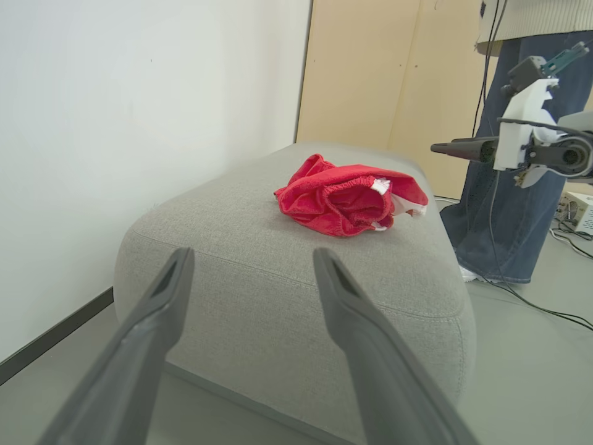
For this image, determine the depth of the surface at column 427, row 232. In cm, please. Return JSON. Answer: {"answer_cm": 51.2}
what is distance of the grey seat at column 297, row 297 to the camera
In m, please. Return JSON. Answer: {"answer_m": 0.395}
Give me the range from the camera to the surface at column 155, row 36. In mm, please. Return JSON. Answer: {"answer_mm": 675}
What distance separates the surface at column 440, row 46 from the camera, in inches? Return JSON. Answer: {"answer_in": 62.4}
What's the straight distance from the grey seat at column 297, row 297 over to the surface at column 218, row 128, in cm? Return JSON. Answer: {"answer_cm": 84.1}
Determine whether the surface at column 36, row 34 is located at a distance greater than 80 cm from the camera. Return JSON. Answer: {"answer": false}
